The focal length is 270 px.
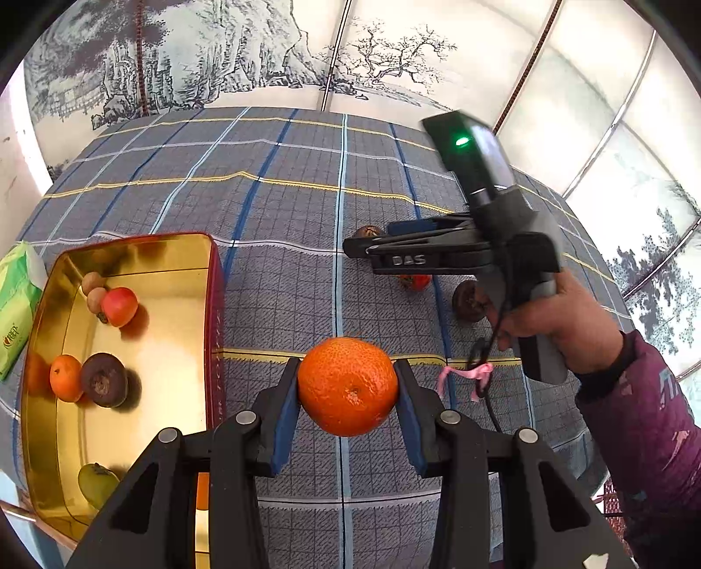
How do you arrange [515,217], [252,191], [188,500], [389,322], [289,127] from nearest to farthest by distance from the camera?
[188,500], [515,217], [389,322], [252,191], [289,127]

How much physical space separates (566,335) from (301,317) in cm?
19.8

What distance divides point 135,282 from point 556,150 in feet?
3.67

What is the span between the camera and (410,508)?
0.15 meters

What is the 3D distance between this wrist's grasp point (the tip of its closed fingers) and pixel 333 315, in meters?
0.10

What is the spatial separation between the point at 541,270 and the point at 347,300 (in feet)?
0.52

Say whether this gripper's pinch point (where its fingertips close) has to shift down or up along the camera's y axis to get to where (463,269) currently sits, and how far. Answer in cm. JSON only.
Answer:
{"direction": "up", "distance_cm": 5.1}

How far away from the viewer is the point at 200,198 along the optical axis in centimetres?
26.5

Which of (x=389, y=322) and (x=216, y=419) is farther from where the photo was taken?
(x=389, y=322)

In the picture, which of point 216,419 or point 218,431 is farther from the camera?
point 216,419

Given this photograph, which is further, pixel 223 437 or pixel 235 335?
pixel 235 335

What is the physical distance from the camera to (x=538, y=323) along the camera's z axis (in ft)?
0.44

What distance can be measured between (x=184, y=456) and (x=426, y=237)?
0.548 feet

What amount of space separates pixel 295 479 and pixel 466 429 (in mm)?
137

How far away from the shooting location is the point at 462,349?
0.769ft

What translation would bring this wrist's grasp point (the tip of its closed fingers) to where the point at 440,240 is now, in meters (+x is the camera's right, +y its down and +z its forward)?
(0.055, -0.069, 0.022)

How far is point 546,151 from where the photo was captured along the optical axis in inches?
24.70

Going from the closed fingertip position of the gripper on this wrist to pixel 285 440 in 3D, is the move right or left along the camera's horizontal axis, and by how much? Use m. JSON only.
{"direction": "left", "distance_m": 0.020}

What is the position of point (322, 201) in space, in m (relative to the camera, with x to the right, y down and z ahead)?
(-0.031, -0.113, 0.302)

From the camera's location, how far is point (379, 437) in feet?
0.59

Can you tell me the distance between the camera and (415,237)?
0.17m

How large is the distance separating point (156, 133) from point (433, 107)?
0.66 m

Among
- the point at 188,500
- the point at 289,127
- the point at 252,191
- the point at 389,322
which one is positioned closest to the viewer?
the point at 188,500

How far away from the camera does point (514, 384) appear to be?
0.746ft

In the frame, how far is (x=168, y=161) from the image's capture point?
0.968 ft

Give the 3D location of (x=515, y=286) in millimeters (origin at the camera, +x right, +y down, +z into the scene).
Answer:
(99, -6, 139)

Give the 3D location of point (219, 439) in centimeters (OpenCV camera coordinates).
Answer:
(-3.8, 4.1, 6.4)
